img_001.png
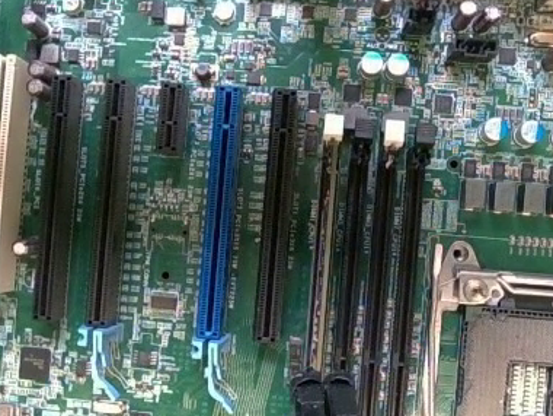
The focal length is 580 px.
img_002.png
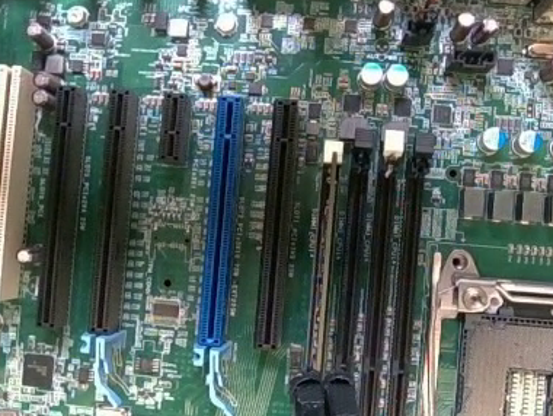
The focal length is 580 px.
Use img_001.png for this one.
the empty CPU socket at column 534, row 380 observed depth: 20 cm
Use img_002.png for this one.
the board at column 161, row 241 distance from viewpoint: 22 cm
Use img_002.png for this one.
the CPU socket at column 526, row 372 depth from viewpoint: 20 cm
